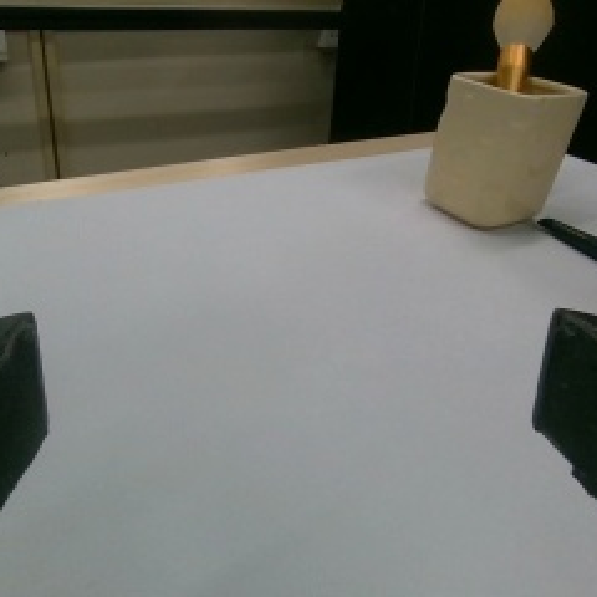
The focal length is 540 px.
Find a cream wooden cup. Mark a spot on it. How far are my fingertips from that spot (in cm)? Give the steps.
Where the fingertips would meet: pixel (283, 334), depth: about 11.4 cm
Cream wooden cup: pixel (506, 130), depth: about 40.0 cm
Forward = object depth - fingertip depth = 40.0 - 11.4 = 28.6 cm
Right of the fingertips: about 19.1 cm
Down from the fingertips: about -13.3 cm
Total distance = sqrt(forward^2 + right^2 + down^2) = sqrt(28.6^2 + 19.1^2 + (-13.3)^2) = 36.9 cm
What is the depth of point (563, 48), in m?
1.021
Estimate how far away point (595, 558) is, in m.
0.203
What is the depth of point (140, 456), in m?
0.231
